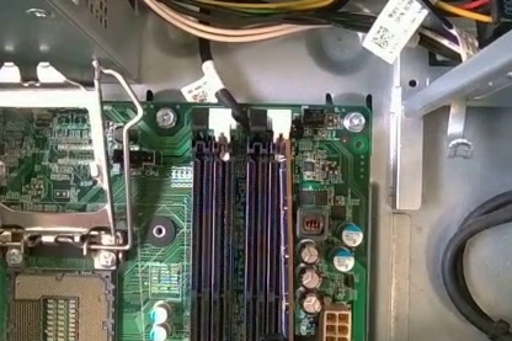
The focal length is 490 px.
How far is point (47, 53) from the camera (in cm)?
15.3
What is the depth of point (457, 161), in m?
0.201
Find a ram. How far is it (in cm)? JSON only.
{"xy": [289, 256], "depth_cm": 18.0}
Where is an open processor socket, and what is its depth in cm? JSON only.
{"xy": [60, 319], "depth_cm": 18.7}
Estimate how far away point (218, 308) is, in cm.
18.2
